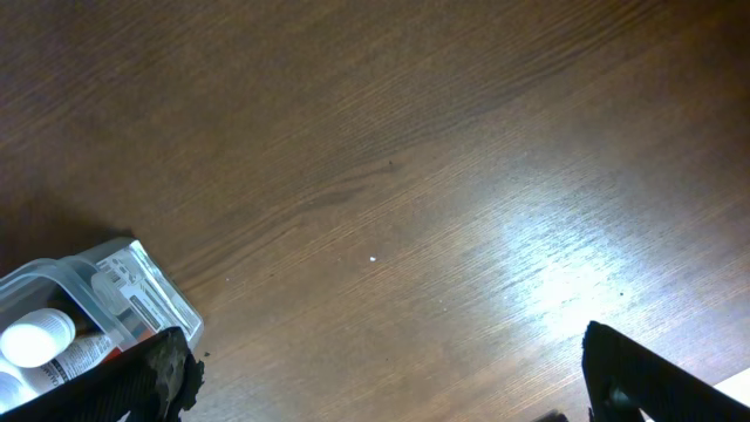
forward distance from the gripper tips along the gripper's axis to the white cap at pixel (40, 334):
0.098 m.
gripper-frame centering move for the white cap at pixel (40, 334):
0.195 m left; 0.087 m down.
